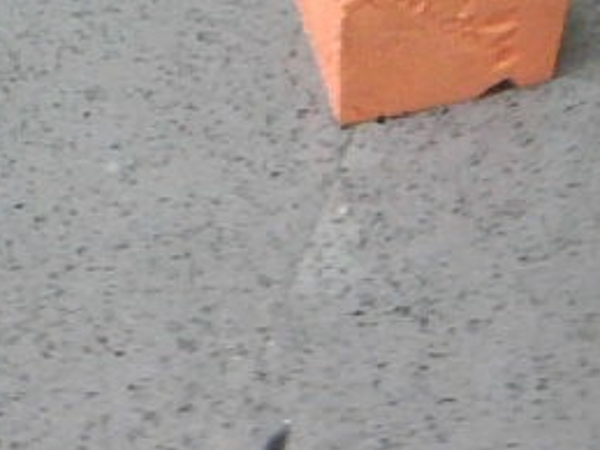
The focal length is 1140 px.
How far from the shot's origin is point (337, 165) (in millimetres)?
317

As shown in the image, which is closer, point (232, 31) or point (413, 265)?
point (413, 265)

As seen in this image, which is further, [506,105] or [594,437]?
[506,105]

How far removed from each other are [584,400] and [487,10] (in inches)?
4.17

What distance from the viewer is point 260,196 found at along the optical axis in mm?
311

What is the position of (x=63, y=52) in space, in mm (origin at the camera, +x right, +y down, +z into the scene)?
(-73, -53, 353)

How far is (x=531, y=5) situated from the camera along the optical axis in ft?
1.018

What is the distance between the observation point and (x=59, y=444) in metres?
0.263

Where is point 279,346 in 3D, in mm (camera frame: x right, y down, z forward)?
(-5, 30, 279)

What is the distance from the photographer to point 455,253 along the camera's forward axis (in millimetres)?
296

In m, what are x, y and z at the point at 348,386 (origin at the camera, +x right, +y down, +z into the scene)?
(0.012, 0.038, 0.271)

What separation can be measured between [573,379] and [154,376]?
0.326 ft

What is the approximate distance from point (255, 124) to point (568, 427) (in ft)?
0.409

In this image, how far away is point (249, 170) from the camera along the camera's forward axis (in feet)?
1.042

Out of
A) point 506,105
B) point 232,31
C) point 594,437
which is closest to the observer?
point 594,437

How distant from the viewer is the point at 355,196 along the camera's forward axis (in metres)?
0.310

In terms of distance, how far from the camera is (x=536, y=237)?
0.298m

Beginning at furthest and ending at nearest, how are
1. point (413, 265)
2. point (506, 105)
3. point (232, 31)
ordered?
point (232, 31) → point (506, 105) → point (413, 265)

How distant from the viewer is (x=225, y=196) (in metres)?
0.312

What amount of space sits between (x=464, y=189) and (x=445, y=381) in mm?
61

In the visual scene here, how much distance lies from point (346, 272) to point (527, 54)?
0.272 ft

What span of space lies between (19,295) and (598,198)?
153 mm

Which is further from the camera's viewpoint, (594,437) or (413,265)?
(413,265)
